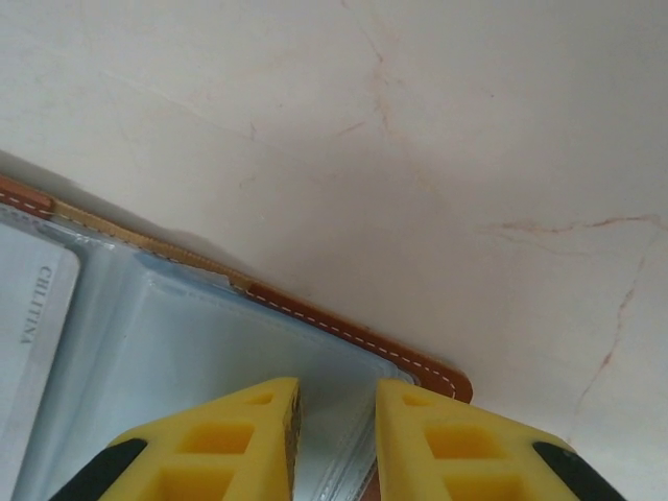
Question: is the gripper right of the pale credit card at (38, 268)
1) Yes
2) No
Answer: 1)

